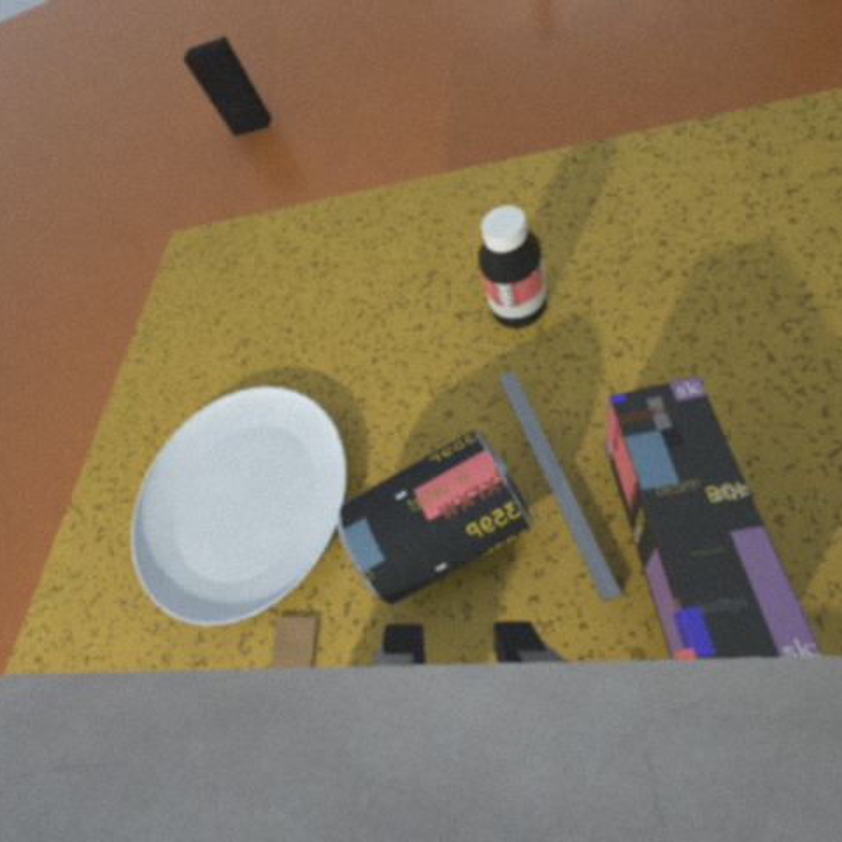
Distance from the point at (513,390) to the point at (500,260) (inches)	3.8in
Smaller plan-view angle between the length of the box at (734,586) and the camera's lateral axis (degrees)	84 degrees
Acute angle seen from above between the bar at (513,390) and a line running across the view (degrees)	73 degrees
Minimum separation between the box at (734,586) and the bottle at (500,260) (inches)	4.9in
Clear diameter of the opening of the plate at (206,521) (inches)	7.8in
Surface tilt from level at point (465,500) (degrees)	22 degrees
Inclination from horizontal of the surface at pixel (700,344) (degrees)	0 degrees
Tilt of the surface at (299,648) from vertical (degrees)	90 degrees
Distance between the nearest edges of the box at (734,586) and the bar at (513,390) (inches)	0.7in
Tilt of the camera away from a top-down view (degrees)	31 degrees
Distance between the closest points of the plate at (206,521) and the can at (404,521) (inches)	0.8in
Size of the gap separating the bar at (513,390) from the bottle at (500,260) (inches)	1.8in
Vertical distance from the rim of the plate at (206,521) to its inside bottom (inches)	0.5in
